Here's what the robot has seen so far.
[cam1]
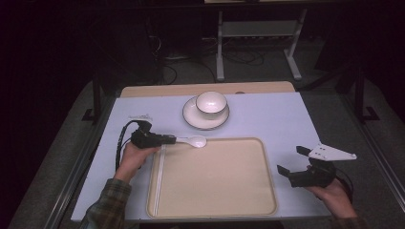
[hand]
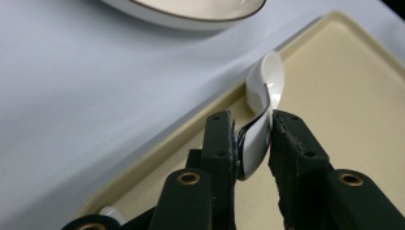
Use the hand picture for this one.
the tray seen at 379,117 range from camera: 10.1 in
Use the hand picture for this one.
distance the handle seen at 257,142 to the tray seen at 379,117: 8.8 in
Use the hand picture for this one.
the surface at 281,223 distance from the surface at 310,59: 6.7 in
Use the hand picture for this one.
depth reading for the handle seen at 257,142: 3.7 in
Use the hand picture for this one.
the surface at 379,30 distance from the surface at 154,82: 15.1 in
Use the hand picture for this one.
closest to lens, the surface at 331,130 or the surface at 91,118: the surface at 91,118
